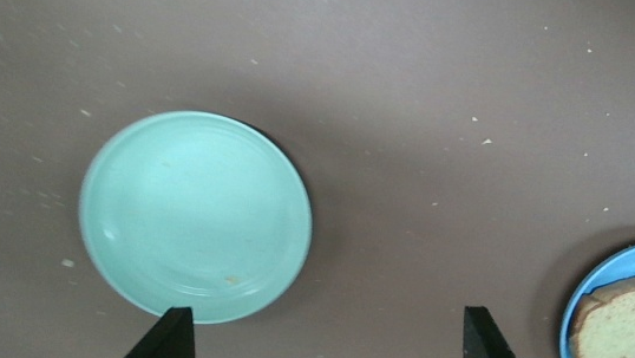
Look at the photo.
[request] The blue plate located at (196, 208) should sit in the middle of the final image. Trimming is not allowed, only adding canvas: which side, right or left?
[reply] left
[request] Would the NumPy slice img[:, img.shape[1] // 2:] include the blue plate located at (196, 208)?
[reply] no
